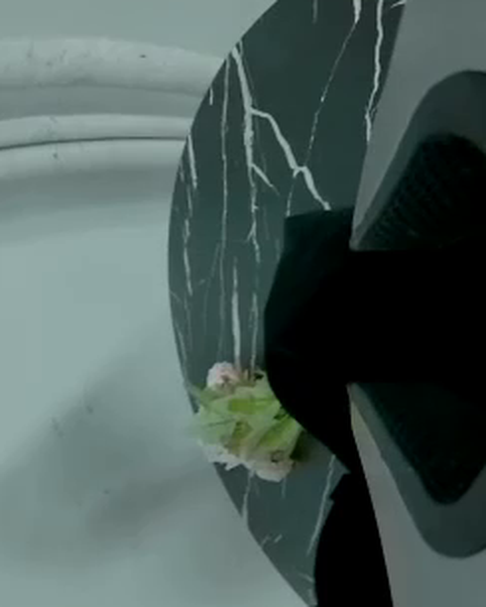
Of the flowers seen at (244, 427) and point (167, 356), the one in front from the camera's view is the flowers seen at (244, 427).
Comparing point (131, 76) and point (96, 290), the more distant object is point (96, 290).
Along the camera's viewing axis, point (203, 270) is 0.44 metres out.
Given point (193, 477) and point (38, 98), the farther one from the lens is point (193, 477).
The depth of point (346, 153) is 0.21 metres.
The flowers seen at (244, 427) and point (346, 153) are 0.27 metres apart.
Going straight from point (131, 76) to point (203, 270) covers 0.36 metres.
